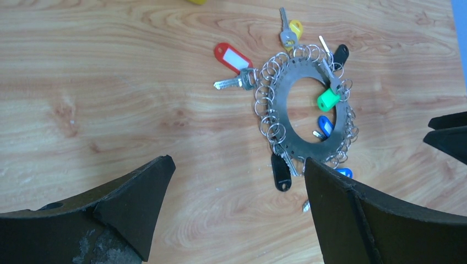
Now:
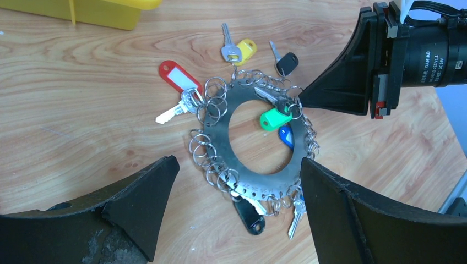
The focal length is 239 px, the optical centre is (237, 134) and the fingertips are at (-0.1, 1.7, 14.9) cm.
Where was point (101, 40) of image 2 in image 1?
[174, 9]
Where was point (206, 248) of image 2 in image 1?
[225, 210]
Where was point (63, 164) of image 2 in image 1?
[127, 110]
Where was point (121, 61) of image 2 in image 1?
[188, 31]
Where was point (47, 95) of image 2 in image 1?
[124, 49]
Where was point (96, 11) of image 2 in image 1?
out of view
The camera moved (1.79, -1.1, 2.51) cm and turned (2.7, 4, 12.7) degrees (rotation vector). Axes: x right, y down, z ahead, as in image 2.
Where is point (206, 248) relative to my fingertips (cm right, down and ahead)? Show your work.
Match in image 1: (225, 210)
Lens distortion: small
Corrected for the turn = (225, 210) rotated by (-2.7, -4, -12.7) degrees = (227, 225)
Shift in y = 225 − 248 = -23 px
Pixels from centre = 225 − 134 = 91 px
Depth = (focal length × move down − pixels from centre × move ahead) ÷ shift = (239 × (-1.1) − 91 × 2.51) ÷ (-23) = (-262.9 − 228.41) ÷ (-23) = -491.31 ÷ (-23) = 21.4 cm
Right of the camera = (x − centre x) × depth ÷ focal length = (206 − 237) × 21.4 ÷ 239 = -2.8 cm
Down from the camera = (y − centre y) × depth ÷ focal length = (248 − 134) × 21.4 ÷ 239 = 10.2 cm
From the fingertips = (right, down, depth) − fingertips = (-2.8, 10.2, 21.4) − (-0.1, 1.7, 14.9) = (-2.7, 8.5, 6.5) cm
Would the fingertips close on that exact spot? no
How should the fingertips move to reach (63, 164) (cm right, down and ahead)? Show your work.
Match in image 1: (127, 110)
Lens distortion: small
Corrected for the turn = (127, 110) rotated by (-2.7, -4, -12.7) degrees = (105, 148)
Shift in x = 105 − 63 = 42 px
Pixels from centre = 105 − 237 = -132 px
Depth = (focal length × move right − pixels from centre × move ahead) ÷ shift = (239 × 1.79 − (-132) × 2.51) ÷ 42 = (427.81 − (-331.32)) ÷ 42 = 759.13 ÷ 42 = 18.1 cm
Right of the camera ≈ -13.4 cm
Down from the camera ≈ 2.3 cm
From the fingertips = (right, down, depth) − fingertips = (-13.4, 2.3, 18.1) − (-0.1, 1.7, 14.9) = (-13.3, 0.6, 3.2) cm
Would the fingertips close on that exact spot? no
